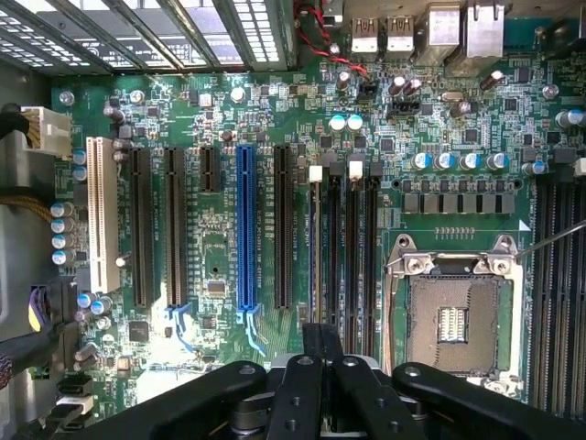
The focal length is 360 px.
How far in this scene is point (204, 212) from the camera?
0.208 m

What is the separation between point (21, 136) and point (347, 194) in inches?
7.08

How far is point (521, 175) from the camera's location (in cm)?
19.6

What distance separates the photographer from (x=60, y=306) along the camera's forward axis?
19.9 centimetres

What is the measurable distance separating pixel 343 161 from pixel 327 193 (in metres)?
0.020

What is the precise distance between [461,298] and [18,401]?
25.7 cm

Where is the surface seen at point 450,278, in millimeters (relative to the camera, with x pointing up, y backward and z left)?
(-30, -200, -88)

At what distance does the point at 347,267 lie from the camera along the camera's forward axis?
203 mm

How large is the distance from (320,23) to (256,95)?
0.168ft

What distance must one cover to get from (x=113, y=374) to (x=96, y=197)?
0.351 ft

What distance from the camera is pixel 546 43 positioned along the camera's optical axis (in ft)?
0.620

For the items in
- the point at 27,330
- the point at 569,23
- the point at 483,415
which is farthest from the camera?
the point at 27,330

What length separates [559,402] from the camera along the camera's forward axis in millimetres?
201

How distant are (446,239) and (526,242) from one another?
0.044 m

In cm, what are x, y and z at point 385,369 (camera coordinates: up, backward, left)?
(-8.3, -20.4, -5.3)

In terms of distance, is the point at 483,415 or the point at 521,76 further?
the point at 521,76

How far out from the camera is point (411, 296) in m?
0.202

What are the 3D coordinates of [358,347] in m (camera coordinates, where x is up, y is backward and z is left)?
(-0.070, -0.204, -0.038)

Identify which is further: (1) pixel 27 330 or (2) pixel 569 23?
(1) pixel 27 330

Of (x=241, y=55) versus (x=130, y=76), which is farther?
(x=130, y=76)

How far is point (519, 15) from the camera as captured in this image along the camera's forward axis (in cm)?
17.5

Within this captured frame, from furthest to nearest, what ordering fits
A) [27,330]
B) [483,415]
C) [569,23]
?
[27,330], [569,23], [483,415]

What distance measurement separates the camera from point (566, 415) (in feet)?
0.661
